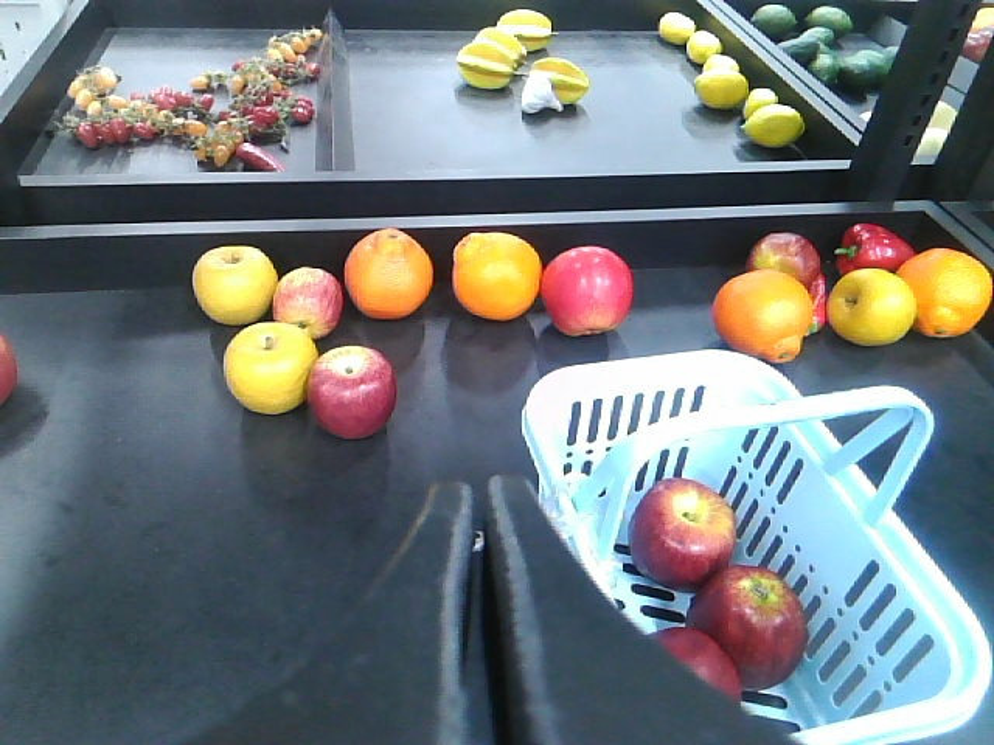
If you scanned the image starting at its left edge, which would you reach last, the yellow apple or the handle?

the handle

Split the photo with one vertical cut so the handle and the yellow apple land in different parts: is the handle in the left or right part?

right

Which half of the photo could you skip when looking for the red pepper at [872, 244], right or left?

left

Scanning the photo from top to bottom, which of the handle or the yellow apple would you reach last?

the handle

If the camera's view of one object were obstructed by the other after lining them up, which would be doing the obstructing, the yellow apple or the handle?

the handle

